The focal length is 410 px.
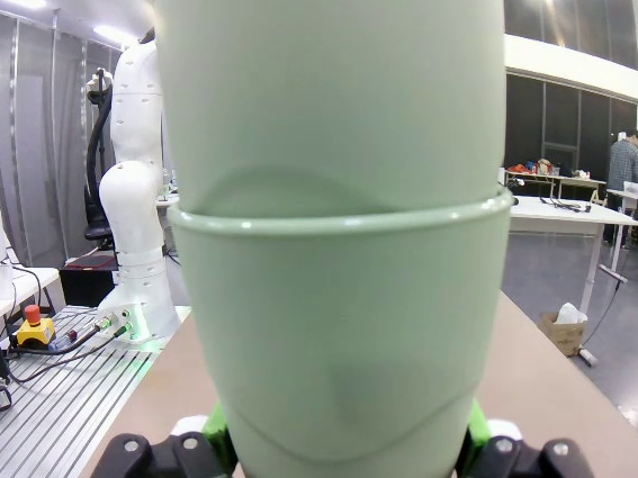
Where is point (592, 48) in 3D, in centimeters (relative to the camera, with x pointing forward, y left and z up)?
(453.0, -404.3, 291.6)

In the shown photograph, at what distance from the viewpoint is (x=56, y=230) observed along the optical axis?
3.804 m

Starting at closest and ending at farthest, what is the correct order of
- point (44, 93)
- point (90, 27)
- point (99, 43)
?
point (44, 93) → point (90, 27) → point (99, 43)

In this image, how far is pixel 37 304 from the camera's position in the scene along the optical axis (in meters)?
0.909

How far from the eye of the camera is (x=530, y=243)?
15.300 feet

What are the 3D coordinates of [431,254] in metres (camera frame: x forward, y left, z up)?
(0.063, -0.018, -0.002)

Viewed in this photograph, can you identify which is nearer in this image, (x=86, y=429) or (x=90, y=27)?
(x=86, y=429)

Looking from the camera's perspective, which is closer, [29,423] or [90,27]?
[29,423]

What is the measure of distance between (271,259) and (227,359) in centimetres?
2.7

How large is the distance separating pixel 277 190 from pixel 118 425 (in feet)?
1.460

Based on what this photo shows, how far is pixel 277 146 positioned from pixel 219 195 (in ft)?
0.045

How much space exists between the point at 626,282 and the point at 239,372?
450.4 cm

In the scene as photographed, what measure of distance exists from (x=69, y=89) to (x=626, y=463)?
530.0 centimetres

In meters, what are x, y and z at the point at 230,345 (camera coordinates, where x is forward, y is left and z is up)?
(0.075, 0.017, -0.021)

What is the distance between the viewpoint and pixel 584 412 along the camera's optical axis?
37.8cm

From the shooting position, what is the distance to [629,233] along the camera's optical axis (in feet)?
14.574

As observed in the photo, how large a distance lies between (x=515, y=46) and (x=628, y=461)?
597.0cm

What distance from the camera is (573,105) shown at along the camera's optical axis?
16.481 feet

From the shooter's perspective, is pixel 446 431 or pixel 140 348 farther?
pixel 140 348

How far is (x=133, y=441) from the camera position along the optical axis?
8.4 centimetres

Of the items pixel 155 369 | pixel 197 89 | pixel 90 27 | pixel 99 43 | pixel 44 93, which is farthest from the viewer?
pixel 99 43

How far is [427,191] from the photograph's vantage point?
0.204ft

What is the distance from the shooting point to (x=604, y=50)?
4.483 meters
